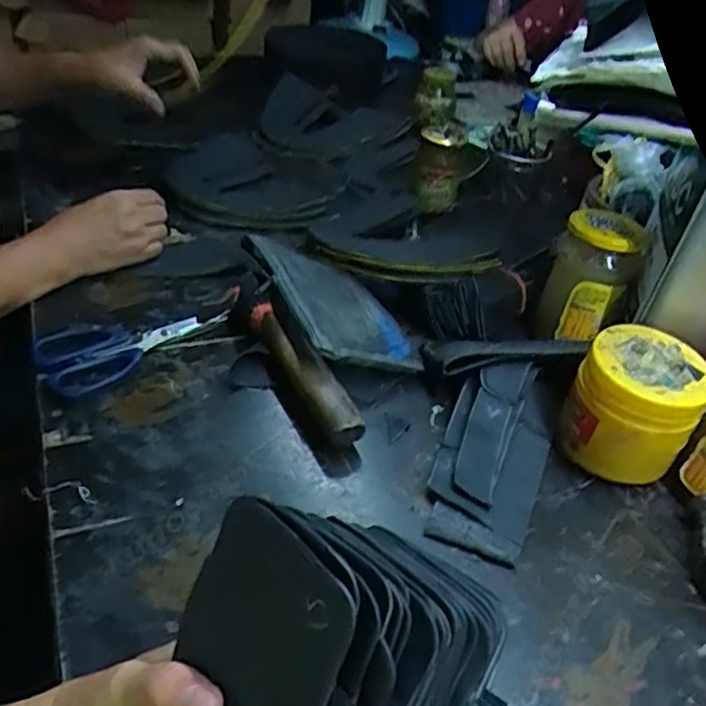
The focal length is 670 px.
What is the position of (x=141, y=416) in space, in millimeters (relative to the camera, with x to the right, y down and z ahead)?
(-171, 51, 543)

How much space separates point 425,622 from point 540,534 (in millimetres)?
260

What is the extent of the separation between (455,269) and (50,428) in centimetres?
38.3

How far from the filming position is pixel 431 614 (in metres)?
0.26

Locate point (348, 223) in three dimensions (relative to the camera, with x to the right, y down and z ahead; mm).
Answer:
(-5, -146, 758)

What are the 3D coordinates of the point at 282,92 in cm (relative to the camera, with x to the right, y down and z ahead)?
(-10.0, -36.9, 94.9)

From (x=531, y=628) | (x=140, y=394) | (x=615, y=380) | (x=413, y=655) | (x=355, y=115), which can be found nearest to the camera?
(x=413, y=655)

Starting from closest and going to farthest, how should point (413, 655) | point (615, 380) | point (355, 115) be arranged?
point (413, 655) → point (615, 380) → point (355, 115)

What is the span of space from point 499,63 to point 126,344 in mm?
908

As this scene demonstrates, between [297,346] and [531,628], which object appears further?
[297,346]

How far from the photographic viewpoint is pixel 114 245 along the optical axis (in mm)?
683

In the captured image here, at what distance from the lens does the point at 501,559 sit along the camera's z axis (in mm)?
468

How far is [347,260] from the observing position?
0.67 m

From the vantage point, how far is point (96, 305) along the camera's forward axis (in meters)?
0.66

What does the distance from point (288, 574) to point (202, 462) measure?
265mm

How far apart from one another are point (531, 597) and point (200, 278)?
0.45 meters

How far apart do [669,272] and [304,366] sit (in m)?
0.31

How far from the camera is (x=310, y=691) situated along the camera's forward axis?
23.6 cm

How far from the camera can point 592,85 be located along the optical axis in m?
0.49

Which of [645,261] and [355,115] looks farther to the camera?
[355,115]

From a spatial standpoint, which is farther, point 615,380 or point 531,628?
point 615,380

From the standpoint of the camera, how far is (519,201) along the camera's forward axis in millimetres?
865

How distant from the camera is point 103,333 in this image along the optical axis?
0.60 metres
